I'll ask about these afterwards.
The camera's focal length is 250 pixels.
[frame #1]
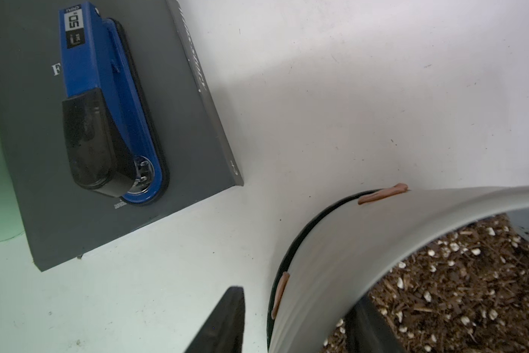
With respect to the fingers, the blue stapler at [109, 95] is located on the left.
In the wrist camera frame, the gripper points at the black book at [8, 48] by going up.
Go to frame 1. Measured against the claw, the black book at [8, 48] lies left.
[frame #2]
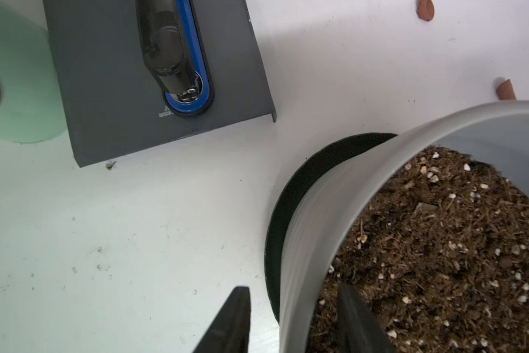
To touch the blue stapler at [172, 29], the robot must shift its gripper 0.083 m to the left, 0.081 m up and 0.126 m forward.
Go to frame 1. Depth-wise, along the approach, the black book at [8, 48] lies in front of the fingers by 0.180 m.
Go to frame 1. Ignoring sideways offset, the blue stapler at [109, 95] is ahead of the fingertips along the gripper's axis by 0.117 m.
